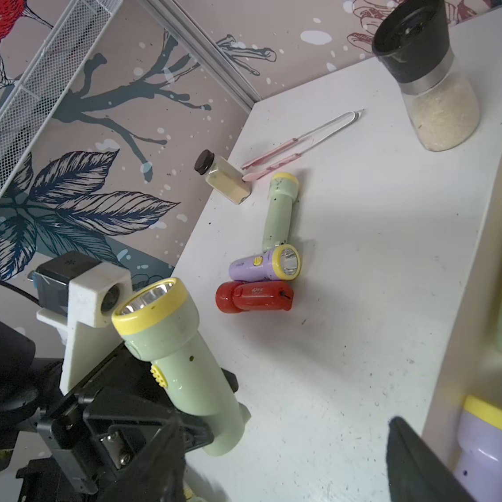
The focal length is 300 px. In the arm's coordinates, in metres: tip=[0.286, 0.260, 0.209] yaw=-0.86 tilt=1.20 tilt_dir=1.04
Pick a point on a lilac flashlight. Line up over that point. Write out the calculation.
Lilac flashlight: pixel (266, 266)
Where the gripper would land: (457, 466)
Offset right in the picture ≈ -0.162 m
Offset up in the picture ≈ 0.213 m
Picture right, in the arm's axes = (cos(yaw), sin(yaw)) = (cos(-0.86), sin(-0.86)) = (0.652, -0.758)
Picture up, in the arm's axes = (-sin(yaw), cos(yaw)) = (0.758, 0.652)
Move = offset right * picture right + offset up * picture up = -0.162 * (0.652, -0.758) + 0.213 * (0.758, 0.652) = (0.056, 0.262) m
Target = tip + move = (0.286, 0.260) + (0.056, 0.262) = (0.342, 0.522) m
Length of the move = sqrt(0.056^2 + 0.262^2) = 0.268 m
Lined up to begin with (within 0.02 m)? 0.268 >= 0.02, so no
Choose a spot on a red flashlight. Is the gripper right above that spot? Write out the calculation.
Red flashlight: pixel (254, 296)
Where the gripper would land: (457, 466)
Offset right in the picture ≈ -0.186 m
Offset up in the picture ≈ 0.181 m
Picture right, in the arm's axes = (cos(yaw), sin(yaw)) = (cos(-0.86), sin(-0.86)) = (0.652, -0.758)
Picture up, in the arm's axes = (-sin(yaw), cos(yaw)) = (0.758, 0.652)
Move = offset right * picture right + offset up * picture up = -0.186 * (0.652, -0.758) + 0.181 * (0.758, 0.652) = (0.016, 0.259) m
Target = tip + move = (0.286, 0.260) + (0.016, 0.259) = (0.302, 0.519) m
Length of the move = sqrt(0.016^2 + 0.259^2) = 0.259 m
Lined up (within 0.02 m)? 0.259 >= 0.02, so no
